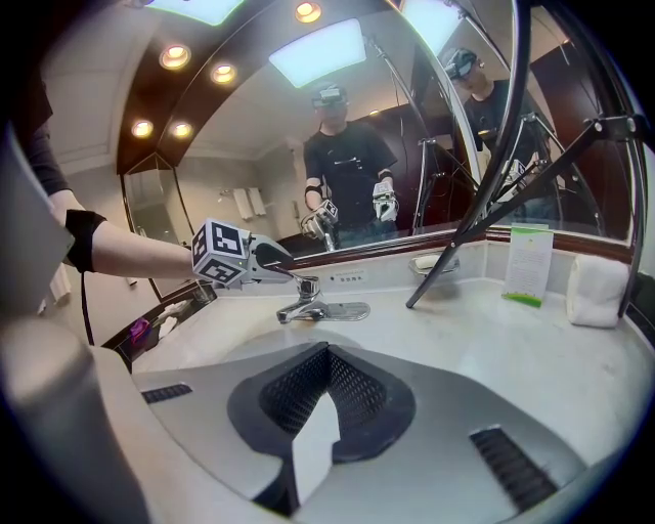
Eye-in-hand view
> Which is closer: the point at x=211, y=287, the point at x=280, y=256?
the point at x=280, y=256
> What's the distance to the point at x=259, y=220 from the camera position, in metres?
1.794 m
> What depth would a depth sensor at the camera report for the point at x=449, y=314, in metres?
0.254 m
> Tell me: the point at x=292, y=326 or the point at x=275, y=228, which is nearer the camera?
the point at x=292, y=326
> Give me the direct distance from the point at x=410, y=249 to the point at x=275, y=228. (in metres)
1.981 m
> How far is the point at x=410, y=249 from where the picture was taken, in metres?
0.341 m
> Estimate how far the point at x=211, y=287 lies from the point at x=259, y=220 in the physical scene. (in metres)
1.211 m
